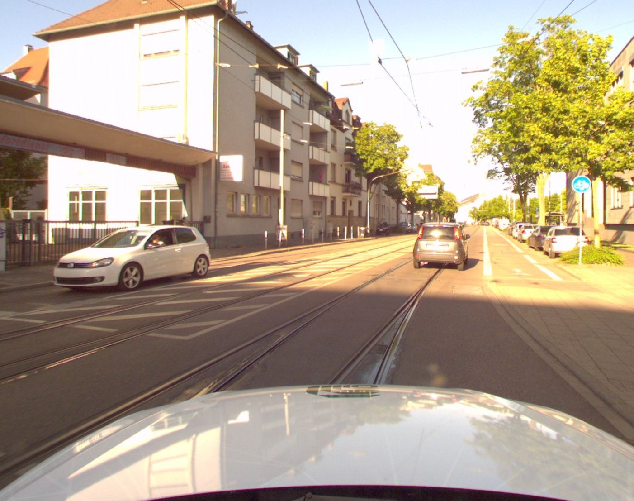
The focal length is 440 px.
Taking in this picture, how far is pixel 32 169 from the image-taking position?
3495 cm

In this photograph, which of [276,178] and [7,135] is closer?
[7,135]

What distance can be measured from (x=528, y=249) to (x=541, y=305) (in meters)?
20.5

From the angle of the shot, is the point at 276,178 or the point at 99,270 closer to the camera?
the point at 99,270

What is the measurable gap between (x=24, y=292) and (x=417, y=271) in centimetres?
1005

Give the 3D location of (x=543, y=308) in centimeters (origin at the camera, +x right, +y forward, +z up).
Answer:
(404, 775, -102)

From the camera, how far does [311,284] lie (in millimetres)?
10380

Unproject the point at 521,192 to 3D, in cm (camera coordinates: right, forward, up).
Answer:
(2019, 4229, 566)

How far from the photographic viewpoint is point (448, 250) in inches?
520

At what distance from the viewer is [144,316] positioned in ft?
23.6

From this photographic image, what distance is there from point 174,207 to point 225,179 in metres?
7.12

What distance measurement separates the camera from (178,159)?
21323 mm

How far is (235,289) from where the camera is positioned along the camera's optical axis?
31.5 ft

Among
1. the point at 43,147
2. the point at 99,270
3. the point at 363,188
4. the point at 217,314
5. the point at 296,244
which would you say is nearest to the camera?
the point at 217,314

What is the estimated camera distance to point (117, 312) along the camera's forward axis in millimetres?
7417

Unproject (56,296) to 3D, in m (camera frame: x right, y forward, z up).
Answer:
(-5.26, 9.20, -0.89)

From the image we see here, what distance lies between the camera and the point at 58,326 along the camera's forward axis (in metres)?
6.44

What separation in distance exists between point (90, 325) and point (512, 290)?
8.41 metres

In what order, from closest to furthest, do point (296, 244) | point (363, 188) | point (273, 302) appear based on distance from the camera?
point (273, 302), point (296, 244), point (363, 188)

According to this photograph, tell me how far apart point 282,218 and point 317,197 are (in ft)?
37.0

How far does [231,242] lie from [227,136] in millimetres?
5750

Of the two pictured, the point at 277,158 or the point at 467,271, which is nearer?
the point at 467,271

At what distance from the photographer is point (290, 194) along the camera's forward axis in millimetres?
31691
